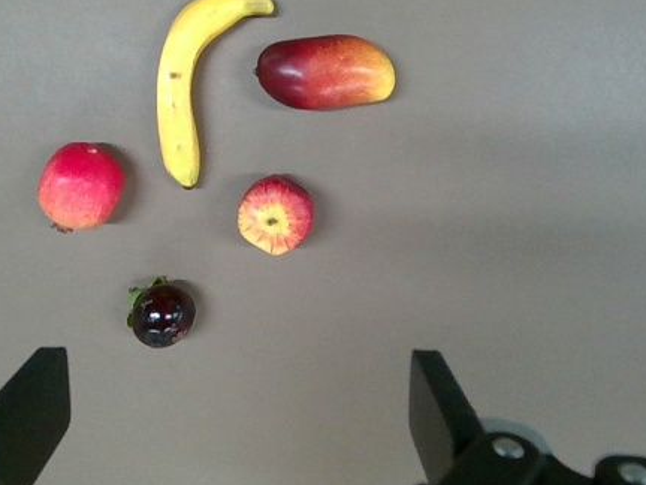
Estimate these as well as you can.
the dark red fruit at (162, 310) - width (cm) ... 6.0
the apple at (275, 213) measured width (cm) ... 6.7
depth of the dark red fruit at (162, 310) (cm) ... 54.0
the banana range from camera (cm) ... 52.0
depth reading for the apple at (275, 213) (cm) ... 50.6
